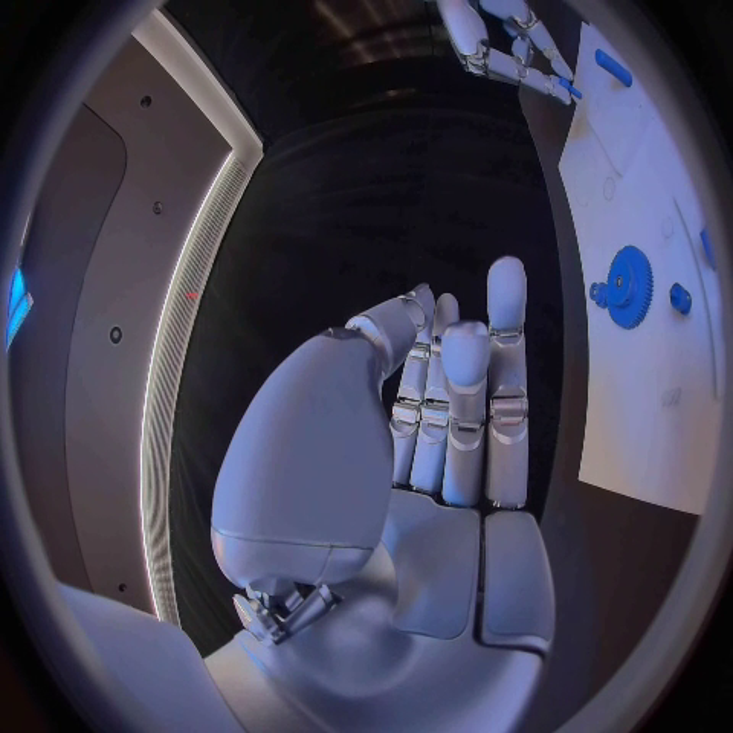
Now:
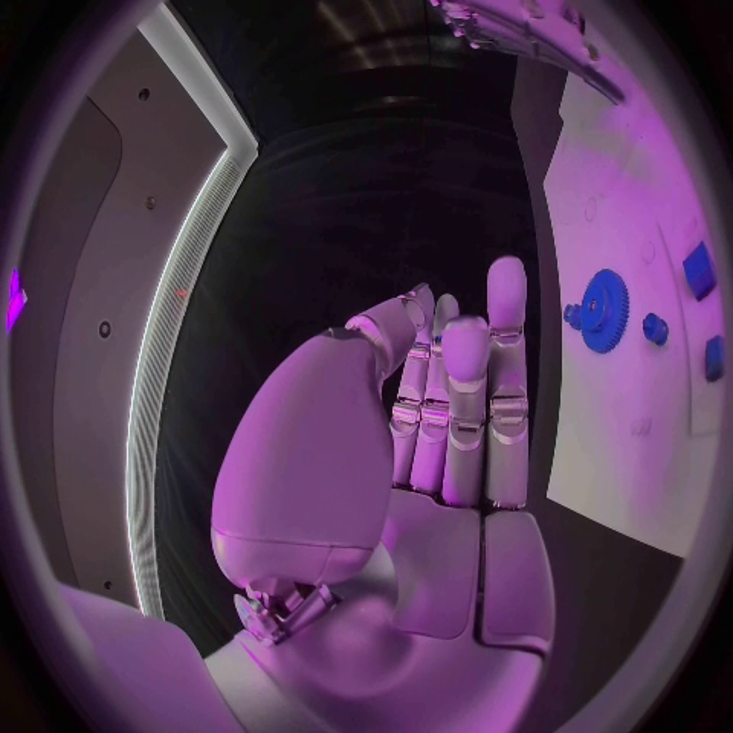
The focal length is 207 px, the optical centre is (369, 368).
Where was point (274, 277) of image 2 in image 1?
[285, 274]
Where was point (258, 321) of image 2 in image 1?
[271, 319]
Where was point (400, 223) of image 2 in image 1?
[412, 214]
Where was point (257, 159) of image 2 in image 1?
[262, 160]
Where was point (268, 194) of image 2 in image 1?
[275, 194]
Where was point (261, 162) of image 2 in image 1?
[267, 162]
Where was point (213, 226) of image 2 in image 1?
[220, 229]
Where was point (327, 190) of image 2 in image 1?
[335, 185]
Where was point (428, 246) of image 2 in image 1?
[441, 236]
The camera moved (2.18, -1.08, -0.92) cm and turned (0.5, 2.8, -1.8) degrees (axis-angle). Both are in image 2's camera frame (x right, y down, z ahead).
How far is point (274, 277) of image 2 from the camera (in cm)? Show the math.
Same point in image 1: (285, 274)
Lens distortion: too large to triangulate
Depth by eye ≈ 81.9 cm
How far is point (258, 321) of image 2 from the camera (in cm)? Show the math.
Same point in image 1: (271, 319)
Lens distortion: too large to triangulate
Depth by eye ≈ 80.1 cm
